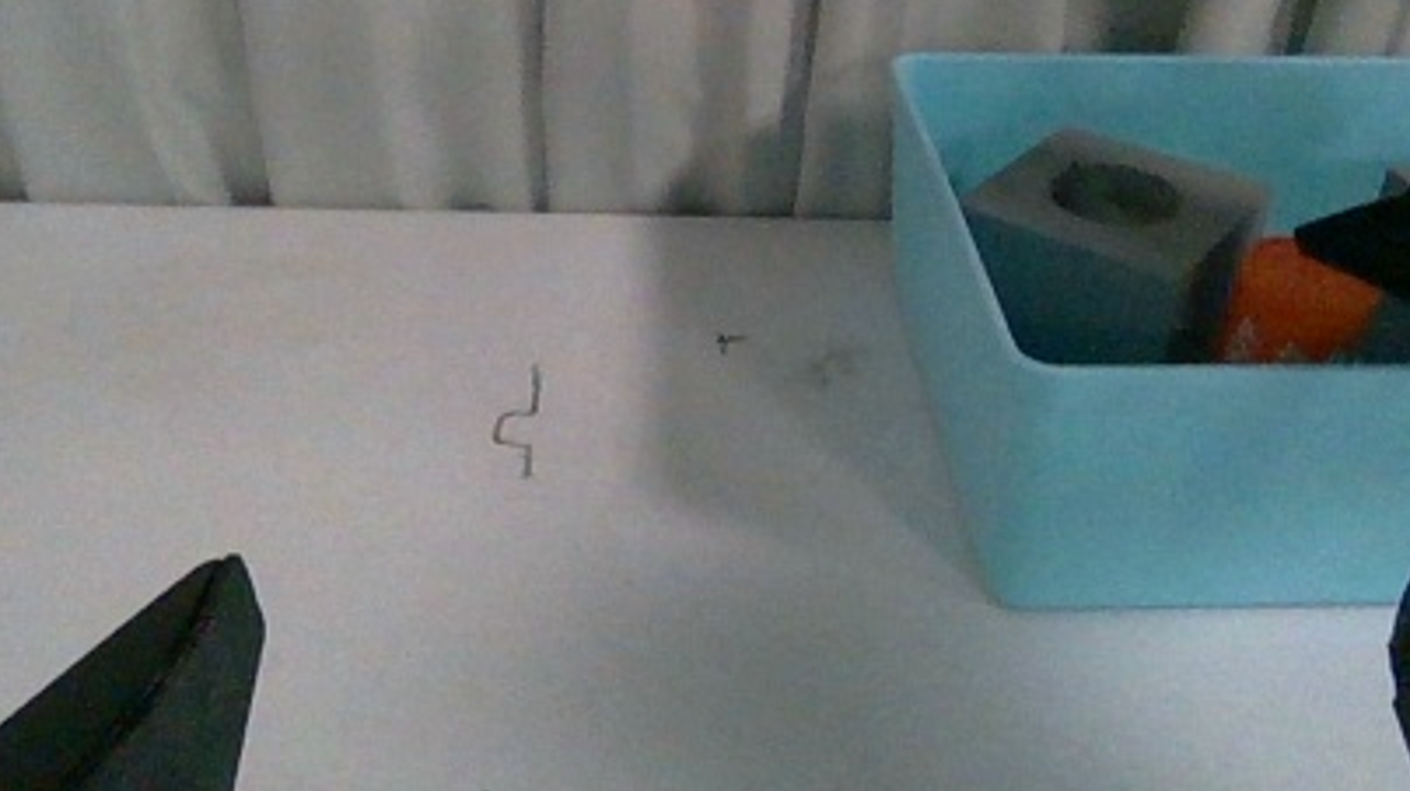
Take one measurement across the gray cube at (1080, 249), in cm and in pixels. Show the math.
Physical span ≈ 9.4 cm
Edge pixels: (969, 218), (1225, 291)
Span in pixels = √((1225 - 969)² + (291 - 218)²) = 266 px
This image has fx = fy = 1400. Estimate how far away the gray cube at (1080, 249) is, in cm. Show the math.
Distance = focal length × physical span / span in pixels = 1400 × 9.4 / 266 = 49.5 cm
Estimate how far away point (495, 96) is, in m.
0.637
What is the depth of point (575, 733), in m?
0.419
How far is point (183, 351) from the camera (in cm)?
58.1
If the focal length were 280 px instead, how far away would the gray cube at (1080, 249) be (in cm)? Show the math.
Distance = focal length × physical span / span in pixels = 280 × 9.4 / 266 = 9.9 cm
